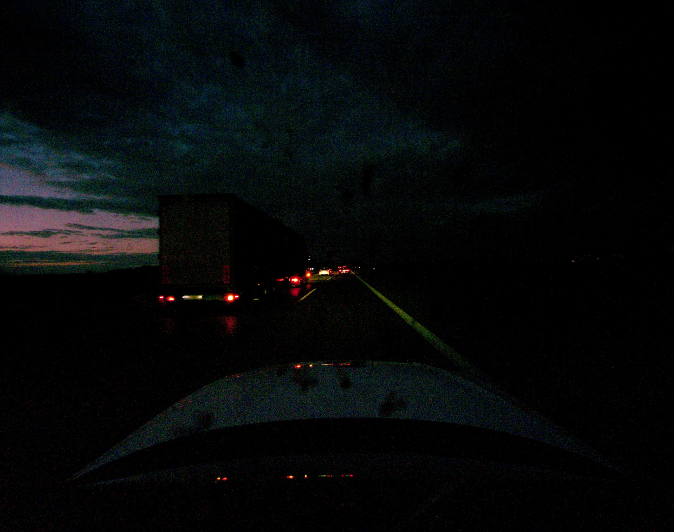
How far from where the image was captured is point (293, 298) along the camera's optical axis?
12.5 m

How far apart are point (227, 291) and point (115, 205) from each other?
3583 mm

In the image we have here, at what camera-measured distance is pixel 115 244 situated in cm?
688

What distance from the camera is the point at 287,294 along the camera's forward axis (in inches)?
554

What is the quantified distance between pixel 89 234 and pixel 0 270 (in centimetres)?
583

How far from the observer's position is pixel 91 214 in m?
6.54

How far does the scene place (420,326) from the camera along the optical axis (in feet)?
20.2

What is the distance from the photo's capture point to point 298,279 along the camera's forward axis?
19609 millimetres

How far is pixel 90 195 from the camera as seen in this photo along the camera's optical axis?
6.45 meters

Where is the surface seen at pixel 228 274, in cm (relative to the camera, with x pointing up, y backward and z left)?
(-32, -790, 354)

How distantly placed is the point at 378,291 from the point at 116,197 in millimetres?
12046

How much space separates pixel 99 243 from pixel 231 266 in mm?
3201

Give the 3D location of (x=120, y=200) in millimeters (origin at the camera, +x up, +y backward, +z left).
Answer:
(1707, -6806, 5962)

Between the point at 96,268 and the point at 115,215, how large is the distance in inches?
56.4

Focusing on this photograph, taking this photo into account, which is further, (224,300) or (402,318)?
(224,300)

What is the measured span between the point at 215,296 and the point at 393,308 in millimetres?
5712

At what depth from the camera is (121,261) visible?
684cm

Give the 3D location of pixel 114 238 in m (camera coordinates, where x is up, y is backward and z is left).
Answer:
(0.68, -6.77, 6.10)

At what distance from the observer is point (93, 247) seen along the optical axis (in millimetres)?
6512
